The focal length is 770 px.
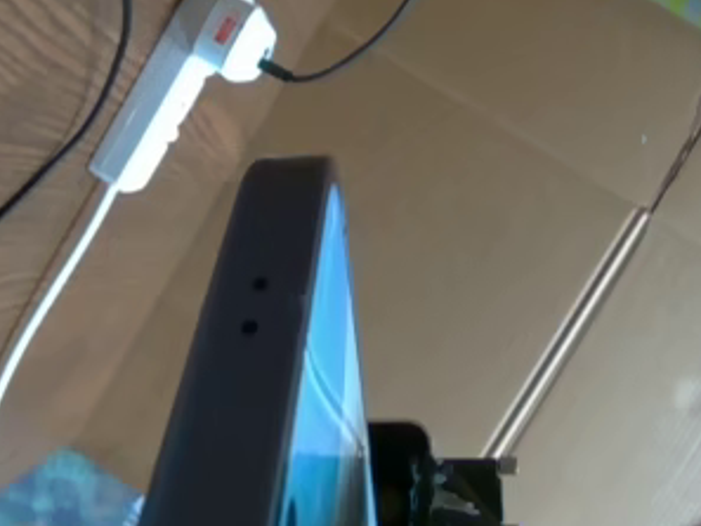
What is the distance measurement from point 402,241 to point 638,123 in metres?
0.31

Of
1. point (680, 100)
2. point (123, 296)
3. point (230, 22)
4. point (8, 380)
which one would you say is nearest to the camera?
point (230, 22)

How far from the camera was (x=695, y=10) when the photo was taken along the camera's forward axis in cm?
85.8

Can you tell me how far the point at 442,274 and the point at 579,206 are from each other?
0.18 metres

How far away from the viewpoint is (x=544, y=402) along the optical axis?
0.91 m

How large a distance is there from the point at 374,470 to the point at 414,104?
734 millimetres

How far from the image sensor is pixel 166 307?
35.65 inches

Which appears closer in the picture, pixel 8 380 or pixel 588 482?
pixel 8 380

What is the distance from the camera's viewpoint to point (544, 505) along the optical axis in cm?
91.9

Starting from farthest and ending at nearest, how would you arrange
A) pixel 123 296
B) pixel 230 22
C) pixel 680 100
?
pixel 680 100, pixel 123 296, pixel 230 22

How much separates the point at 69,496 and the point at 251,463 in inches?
37.94

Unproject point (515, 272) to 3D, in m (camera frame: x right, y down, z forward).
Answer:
(0.194, 0.011, 0.905)

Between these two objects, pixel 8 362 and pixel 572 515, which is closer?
pixel 8 362

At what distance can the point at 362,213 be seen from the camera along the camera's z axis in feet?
2.98

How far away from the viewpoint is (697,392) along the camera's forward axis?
0.90m

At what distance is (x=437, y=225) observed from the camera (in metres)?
0.91

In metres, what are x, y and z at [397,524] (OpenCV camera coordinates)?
(0.012, 0.068, 0.203)

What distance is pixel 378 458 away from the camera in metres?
0.21

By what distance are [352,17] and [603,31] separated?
11.52 inches

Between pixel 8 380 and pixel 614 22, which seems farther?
pixel 614 22

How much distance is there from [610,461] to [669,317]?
18.3 centimetres

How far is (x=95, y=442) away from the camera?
93.6 cm

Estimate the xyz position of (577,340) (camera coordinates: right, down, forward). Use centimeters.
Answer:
(26.6, 9.1, 90.5)
